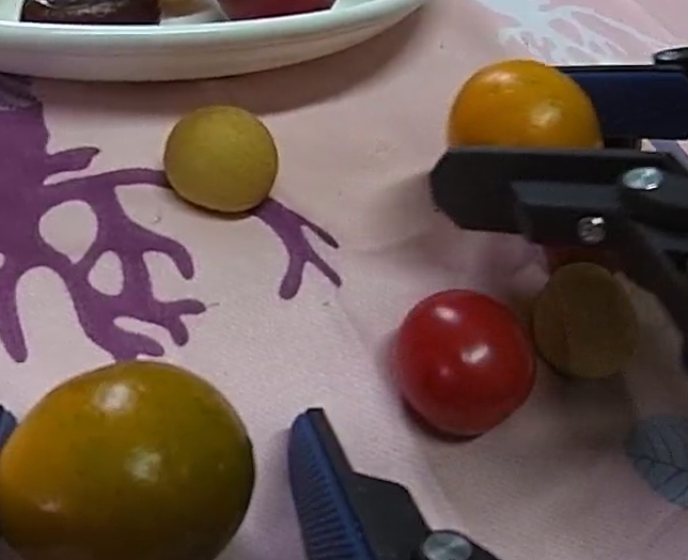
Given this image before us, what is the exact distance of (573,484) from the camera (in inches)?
5.52

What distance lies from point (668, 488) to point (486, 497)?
54 mm

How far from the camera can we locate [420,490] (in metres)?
0.130

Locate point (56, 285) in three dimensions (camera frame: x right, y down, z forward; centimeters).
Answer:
(-6.3, 0.2, 13.5)

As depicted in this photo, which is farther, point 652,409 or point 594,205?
point 652,409

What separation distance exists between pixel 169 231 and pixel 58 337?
38 millimetres

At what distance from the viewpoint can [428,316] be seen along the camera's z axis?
131mm

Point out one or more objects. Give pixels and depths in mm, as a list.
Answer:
- red tomato (465, 362): 127 mm
- orange fruit (524, 108): 132 mm
- greenish-orange fruit (126, 485): 85 mm
- small yellow fruit (219, 159): 145 mm
- white plate (131, 52): 145 mm

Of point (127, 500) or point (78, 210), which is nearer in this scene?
point (127, 500)

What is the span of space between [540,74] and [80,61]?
11.0 centimetres

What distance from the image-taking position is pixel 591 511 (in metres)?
0.137

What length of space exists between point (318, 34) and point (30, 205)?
85 millimetres

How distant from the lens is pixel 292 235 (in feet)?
0.524

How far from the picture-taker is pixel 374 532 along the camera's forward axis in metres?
0.089

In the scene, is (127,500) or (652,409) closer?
(127,500)

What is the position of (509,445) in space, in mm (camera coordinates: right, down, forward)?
(39, 36, 142)

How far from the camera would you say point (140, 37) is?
14.0 centimetres

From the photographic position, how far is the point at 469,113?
13.9 centimetres
